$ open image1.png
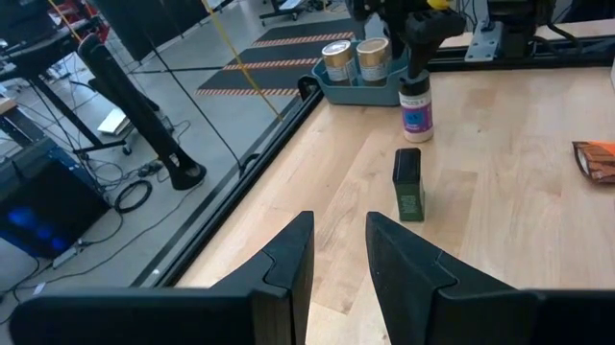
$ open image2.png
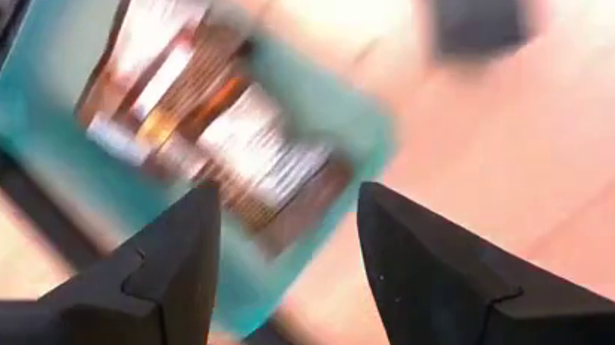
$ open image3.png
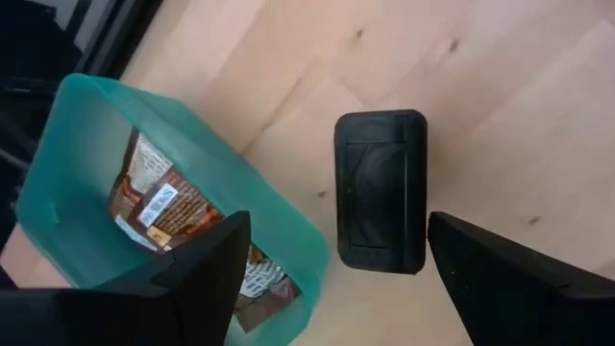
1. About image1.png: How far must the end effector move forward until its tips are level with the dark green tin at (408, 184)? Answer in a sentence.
Moving straight along its axis, the tool tip reaches the level of the dark green tin at (408, 184) after 9.4 inches.
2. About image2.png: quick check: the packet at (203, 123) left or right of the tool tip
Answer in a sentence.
In the photo, the packet at (203, 123) is found to the left of the gripper.
